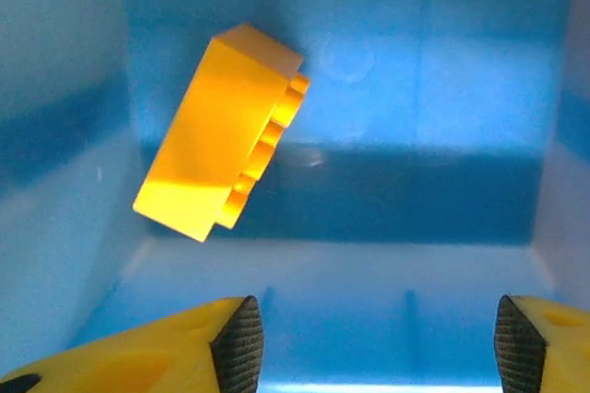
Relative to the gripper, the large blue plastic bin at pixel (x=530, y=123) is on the right.
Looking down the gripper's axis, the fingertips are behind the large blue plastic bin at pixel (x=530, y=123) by 6.2 cm.
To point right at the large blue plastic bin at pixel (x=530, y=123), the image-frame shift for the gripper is up.
